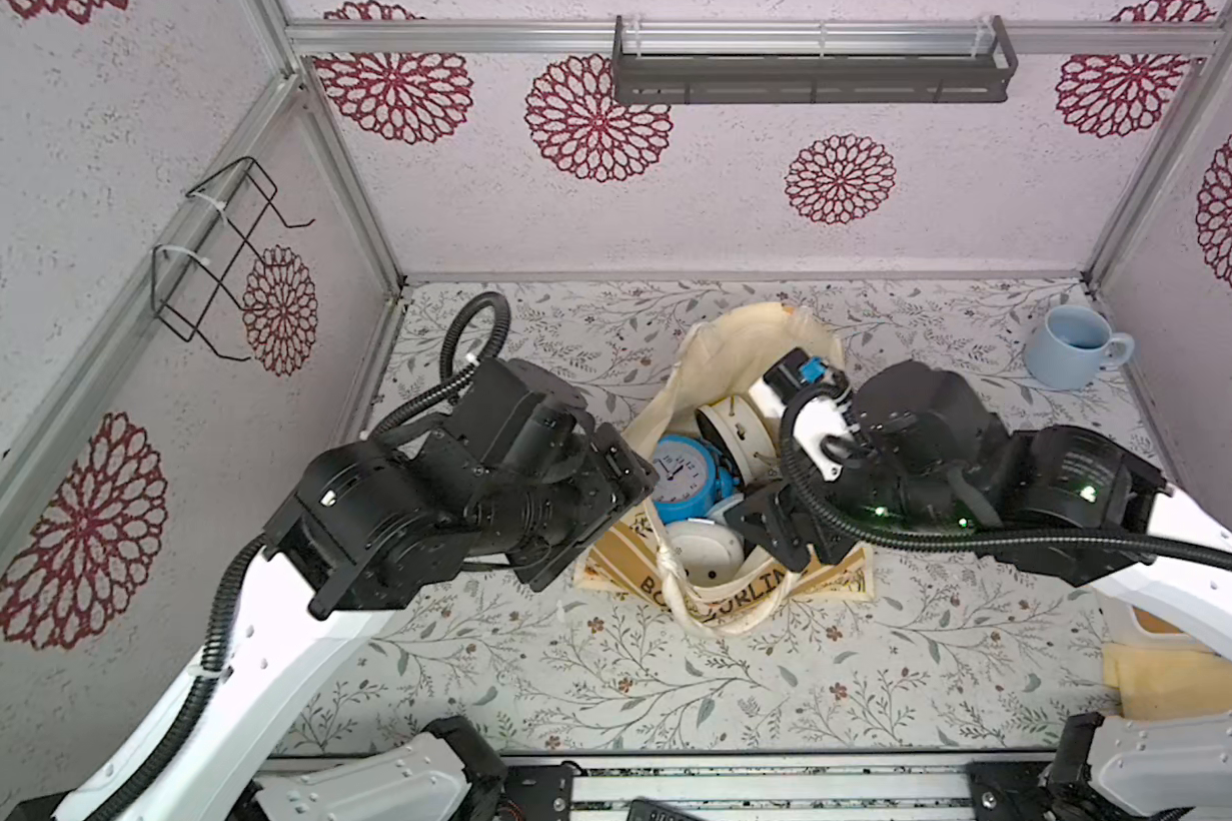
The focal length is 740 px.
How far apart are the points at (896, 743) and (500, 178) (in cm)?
91.7
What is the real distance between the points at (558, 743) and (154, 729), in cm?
49.5
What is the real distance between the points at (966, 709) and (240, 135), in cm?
105.4
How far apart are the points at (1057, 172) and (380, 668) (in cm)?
113.7
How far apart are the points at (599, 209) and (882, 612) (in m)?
0.71
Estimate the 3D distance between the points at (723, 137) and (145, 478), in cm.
79.7
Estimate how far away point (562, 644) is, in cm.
86.1
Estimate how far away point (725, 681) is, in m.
0.83
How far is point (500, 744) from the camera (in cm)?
79.2
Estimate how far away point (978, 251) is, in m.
1.26
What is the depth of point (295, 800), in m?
0.50
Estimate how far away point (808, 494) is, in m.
0.45
